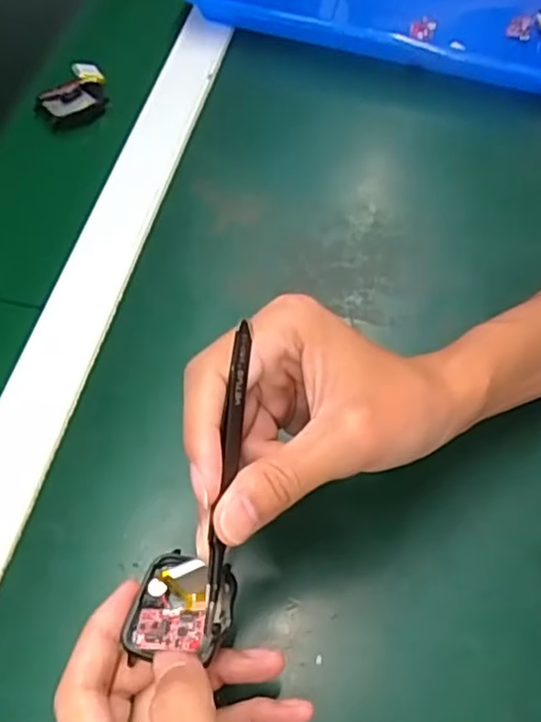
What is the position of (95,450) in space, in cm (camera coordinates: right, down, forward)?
(-9.2, 4.8, 34.9)

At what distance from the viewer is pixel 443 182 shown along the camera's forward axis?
19.09 inches

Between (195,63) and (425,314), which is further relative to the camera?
(195,63)

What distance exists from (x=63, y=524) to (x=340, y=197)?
0.941ft

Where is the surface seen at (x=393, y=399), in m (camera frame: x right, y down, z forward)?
(0.049, 0.016, 0.260)

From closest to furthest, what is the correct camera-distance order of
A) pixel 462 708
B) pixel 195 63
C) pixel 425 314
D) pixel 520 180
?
1. pixel 462 708
2. pixel 425 314
3. pixel 520 180
4. pixel 195 63

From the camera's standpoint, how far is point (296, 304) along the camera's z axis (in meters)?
0.271

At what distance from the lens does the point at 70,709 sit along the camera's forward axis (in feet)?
0.724

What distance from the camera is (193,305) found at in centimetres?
40.3

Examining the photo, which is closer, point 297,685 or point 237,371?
point 237,371

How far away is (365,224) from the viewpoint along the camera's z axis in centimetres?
45.6

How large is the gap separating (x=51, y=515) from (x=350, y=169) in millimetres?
316

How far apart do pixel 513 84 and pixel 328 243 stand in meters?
0.224

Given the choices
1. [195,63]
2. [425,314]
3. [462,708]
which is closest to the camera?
[462,708]

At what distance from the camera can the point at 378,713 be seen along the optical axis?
278 millimetres

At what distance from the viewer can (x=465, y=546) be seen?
0.326 meters

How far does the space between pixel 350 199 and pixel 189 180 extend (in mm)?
111

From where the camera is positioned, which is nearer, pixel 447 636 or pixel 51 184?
pixel 447 636

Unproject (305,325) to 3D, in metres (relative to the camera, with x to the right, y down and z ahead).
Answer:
(0.014, -0.014, 0.266)

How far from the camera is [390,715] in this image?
0.278 m

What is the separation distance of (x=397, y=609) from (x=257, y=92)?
1.356ft

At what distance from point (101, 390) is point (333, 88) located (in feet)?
1.110

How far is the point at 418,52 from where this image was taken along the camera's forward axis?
0.531m
